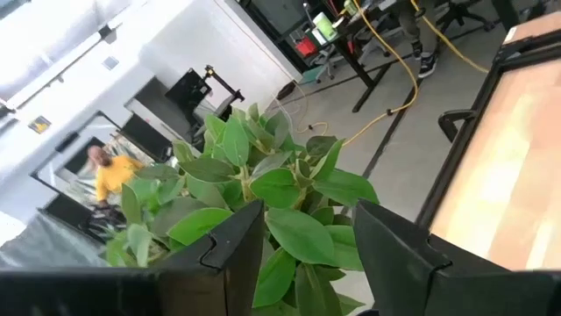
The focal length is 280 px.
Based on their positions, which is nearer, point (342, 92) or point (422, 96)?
point (422, 96)

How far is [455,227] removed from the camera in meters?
0.483

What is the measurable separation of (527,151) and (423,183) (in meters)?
1.416

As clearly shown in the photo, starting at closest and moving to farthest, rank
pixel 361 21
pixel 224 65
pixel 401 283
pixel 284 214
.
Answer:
pixel 401 283 < pixel 284 214 < pixel 361 21 < pixel 224 65

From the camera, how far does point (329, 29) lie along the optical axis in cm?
255.3

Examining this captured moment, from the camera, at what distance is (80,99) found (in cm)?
387.5

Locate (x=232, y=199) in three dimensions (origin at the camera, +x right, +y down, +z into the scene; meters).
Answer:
(-0.032, 0.025, 0.182)

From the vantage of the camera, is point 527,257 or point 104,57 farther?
point 104,57

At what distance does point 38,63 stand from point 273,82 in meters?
3.440

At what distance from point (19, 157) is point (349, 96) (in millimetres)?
4348

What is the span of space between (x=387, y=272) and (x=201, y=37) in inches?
201.96

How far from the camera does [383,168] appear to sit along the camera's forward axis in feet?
7.248

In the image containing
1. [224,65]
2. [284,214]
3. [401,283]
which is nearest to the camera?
[401,283]

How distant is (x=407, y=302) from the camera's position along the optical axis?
67 mm

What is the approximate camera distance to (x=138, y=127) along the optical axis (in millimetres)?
3785

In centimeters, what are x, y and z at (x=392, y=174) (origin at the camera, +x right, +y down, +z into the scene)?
(80.5, 9.8, 208.6)

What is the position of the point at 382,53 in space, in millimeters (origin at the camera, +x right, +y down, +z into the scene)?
(1345, -1443, 3810)

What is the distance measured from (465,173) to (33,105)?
190.66 inches

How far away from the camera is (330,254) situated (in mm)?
153

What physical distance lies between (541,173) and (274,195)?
0.497 meters

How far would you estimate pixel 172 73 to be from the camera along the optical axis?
440.5 cm

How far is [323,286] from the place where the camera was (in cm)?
16.0

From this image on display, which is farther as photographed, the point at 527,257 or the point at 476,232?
the point at 476,232
